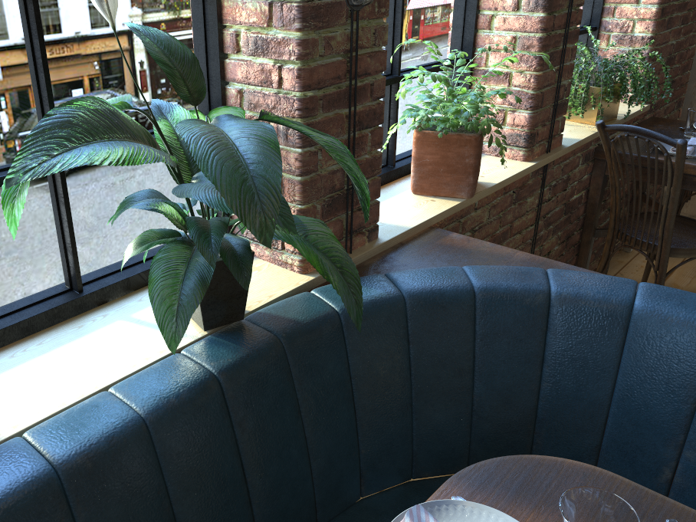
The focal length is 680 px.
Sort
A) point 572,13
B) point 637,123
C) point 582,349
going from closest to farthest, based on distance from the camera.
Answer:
1. point 582,349
2. point 572,13
3. point 637,123

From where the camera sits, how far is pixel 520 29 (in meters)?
2.37

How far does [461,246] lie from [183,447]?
3.30 feet

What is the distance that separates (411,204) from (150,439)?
3.96ft

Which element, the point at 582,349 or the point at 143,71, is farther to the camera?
the point at 582,349

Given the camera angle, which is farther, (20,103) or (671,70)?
(671,70)

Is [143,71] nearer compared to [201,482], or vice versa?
[201,482]

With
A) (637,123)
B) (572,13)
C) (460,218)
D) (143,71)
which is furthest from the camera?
(637,123)

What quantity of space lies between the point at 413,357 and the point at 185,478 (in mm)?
621

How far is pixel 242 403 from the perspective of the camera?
1292 mm

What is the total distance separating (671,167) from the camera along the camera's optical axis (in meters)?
2.58

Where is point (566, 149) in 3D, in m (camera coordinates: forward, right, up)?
(2.71, 0.83, 0.43)

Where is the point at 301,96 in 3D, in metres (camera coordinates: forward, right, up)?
(1.47, -0.10, 0.36)

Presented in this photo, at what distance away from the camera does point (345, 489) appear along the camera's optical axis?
156 centimetres

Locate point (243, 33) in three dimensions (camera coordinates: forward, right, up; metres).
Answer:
(1.50, -0.24, 0.51)

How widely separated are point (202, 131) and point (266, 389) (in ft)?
1.77

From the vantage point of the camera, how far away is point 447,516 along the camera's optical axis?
1.16 meters

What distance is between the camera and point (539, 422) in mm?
1667

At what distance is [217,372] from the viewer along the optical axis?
4.16 feet

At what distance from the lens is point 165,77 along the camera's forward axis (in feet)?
4.93

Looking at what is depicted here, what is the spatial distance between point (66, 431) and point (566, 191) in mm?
2364

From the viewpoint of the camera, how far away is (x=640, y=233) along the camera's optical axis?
2.91 metres

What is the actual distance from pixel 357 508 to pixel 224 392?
0.52 meters
